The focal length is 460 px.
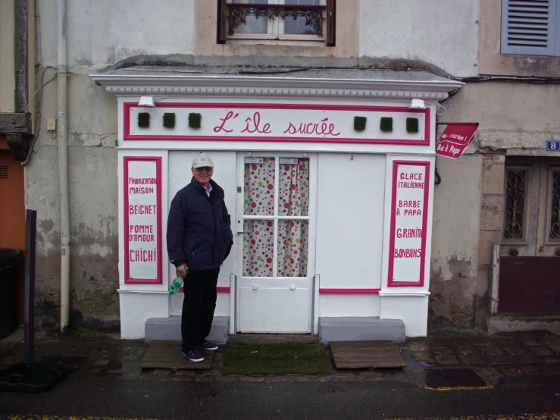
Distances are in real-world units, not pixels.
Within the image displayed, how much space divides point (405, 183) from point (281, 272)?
5.97 feet

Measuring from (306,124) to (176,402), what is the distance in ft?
10.6

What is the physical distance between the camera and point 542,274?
5895 mm

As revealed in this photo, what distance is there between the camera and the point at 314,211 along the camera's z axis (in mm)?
5461

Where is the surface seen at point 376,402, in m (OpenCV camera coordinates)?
(0.88, 1.75, 4.19)

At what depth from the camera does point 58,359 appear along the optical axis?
195 inches

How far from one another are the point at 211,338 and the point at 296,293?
1.12m

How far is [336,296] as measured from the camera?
5531mm

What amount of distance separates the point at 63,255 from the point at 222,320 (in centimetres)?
205

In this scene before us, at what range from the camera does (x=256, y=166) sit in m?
5.47

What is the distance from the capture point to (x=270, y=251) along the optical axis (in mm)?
5559

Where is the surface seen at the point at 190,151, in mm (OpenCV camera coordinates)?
(-1036, -681, 5328)

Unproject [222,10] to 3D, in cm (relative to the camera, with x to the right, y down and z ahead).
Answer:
(-68, -235, 542)

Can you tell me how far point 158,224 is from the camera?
5.34 metres

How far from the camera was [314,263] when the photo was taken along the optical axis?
550 cm

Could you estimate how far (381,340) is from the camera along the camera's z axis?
5.37 metres

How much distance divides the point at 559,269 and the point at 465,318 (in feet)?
4.62

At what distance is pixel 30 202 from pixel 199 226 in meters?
2.31
